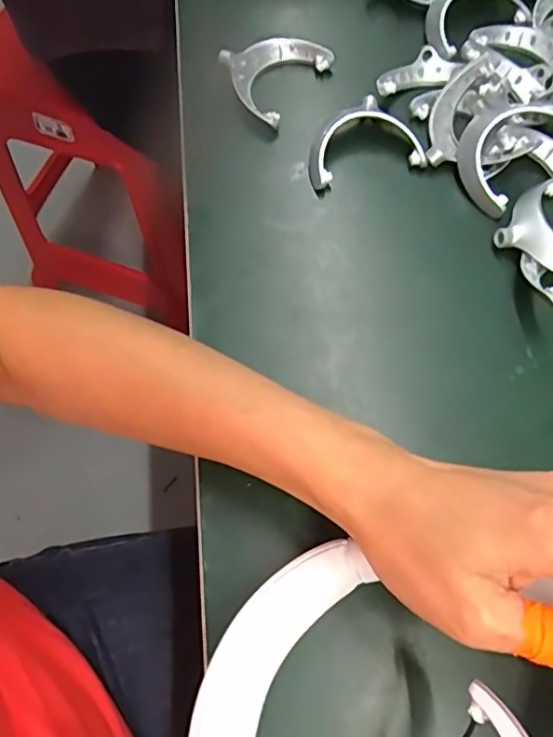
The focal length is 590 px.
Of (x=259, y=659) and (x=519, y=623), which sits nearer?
(x=519, y=623)

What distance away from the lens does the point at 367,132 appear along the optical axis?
0.389m

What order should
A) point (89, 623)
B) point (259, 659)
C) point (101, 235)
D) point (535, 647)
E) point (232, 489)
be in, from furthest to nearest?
point (101, 235)
point (89, 623)
point (232, 489)
point (259, 659)
point (535, 647)

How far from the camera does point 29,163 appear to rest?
102.8 cm

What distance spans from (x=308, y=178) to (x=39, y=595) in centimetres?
36.8

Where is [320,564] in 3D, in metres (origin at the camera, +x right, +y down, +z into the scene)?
(0.019, 0.085, 0.257)

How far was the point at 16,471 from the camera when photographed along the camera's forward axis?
40.99 inches

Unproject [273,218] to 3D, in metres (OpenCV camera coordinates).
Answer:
(-0.002, -0.091, 0.360)

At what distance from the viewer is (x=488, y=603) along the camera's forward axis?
186 millimetres

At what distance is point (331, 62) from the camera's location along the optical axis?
1.316 ft

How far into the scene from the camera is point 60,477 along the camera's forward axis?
104.3 centimetres

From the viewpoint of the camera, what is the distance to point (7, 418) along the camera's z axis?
103.9 cm

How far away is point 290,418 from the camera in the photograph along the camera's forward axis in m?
0.245

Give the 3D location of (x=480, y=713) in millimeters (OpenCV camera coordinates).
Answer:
(67, 113, 194)

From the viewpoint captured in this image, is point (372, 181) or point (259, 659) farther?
point (372, 181)

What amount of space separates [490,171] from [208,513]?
0.265m

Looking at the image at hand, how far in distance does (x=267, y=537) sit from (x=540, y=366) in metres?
0.172

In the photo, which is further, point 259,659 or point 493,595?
point 259,659

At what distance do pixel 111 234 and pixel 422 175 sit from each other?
988 mm

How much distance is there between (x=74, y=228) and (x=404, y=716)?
3.874 feet

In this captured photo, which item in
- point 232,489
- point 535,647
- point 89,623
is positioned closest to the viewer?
point 535,647

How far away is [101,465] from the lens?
41.47 inches

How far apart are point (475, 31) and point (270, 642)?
0.402 metres
